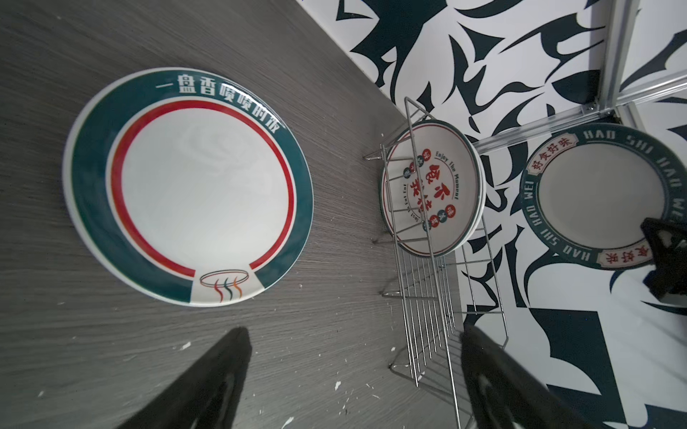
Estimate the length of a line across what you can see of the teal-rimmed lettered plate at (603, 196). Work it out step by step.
Actual size ≈ 19.5 cm
Opposite edges: (603, 123), (603, 269)
Size in pixels = 269 - 123 = 146 px
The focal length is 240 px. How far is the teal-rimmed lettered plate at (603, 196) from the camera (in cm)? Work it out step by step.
Depth = focal length · actual size / size in pixels = 240 · 19.5 / 146 = 32.1 cm
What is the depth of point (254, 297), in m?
0.247
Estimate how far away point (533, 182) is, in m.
0.423
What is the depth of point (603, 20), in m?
0.447
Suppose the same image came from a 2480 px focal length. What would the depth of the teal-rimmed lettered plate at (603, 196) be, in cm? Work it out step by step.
Depth = focal length · actual size / size in pixels = 2480 · 19.5 / 146 = 331.2 cm
